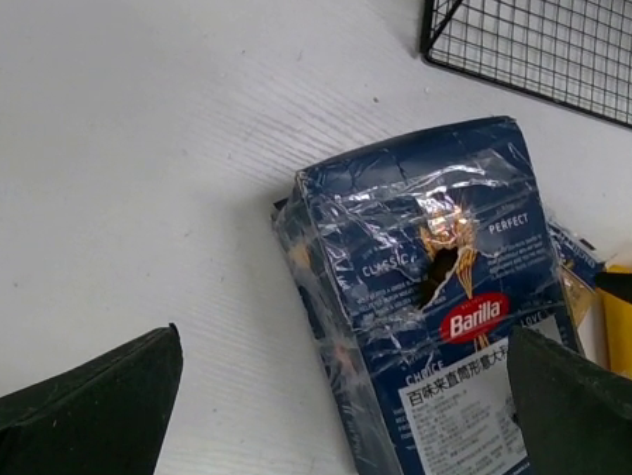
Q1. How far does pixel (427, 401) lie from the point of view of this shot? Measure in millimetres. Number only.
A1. 265

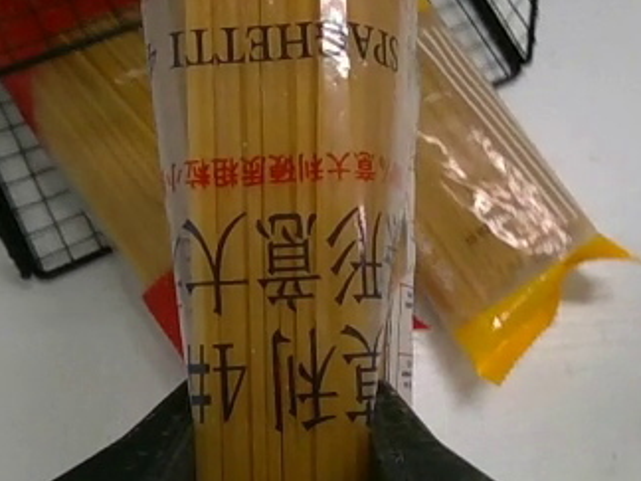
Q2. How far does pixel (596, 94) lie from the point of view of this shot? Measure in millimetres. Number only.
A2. 387

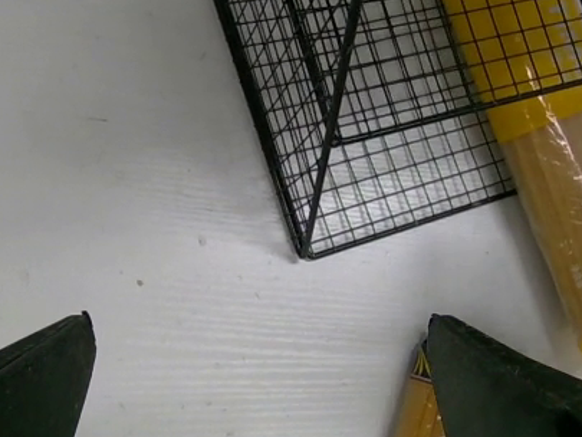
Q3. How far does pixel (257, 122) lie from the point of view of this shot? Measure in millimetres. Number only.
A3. 315

